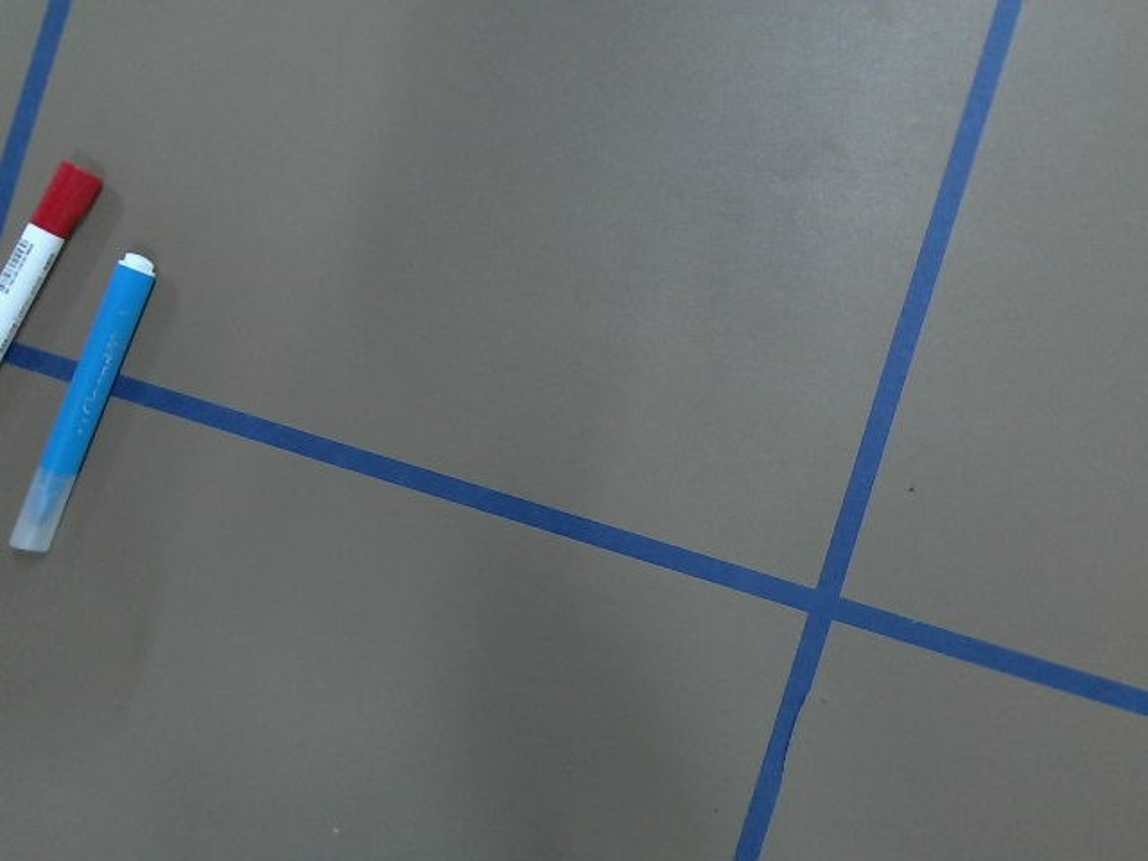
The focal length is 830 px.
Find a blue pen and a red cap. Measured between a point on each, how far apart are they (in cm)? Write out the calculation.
Blue pen: at (133, 277), depth: about 35.1 cm
Red cap: at (74, 189), depth: about 35.5 cm
Difference in the image plane: about 4.8 cm
Depth difference = 35.5 - 35.1 = 0.4 cm
Total distance = sqrt(difference in the image plane^2 + depth difference^2) = sqrt(4.8^2 + 0.4^2) = 4.8 cm
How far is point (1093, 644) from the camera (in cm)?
34.0
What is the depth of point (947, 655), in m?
0.34
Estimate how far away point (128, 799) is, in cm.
35.6
